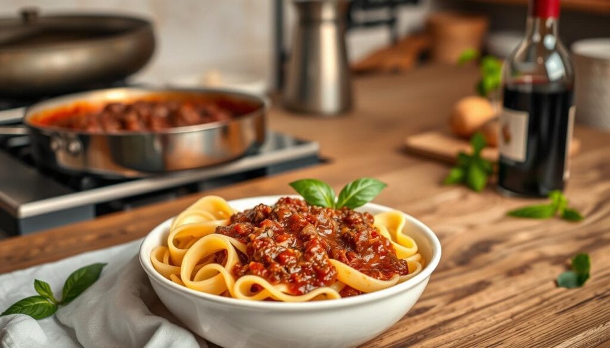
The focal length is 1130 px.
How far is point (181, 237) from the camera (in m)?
0.748
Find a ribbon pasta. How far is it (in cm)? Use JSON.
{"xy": [221, 278], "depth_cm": 67.6}
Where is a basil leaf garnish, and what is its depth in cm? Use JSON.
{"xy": [359, 193], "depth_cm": 76.4}
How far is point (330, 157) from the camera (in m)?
1.125
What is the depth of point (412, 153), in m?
1.130
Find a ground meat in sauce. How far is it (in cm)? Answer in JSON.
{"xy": [309, 245], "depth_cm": 68.4}
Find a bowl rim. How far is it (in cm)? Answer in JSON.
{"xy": [304, 304], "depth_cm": 64.2}
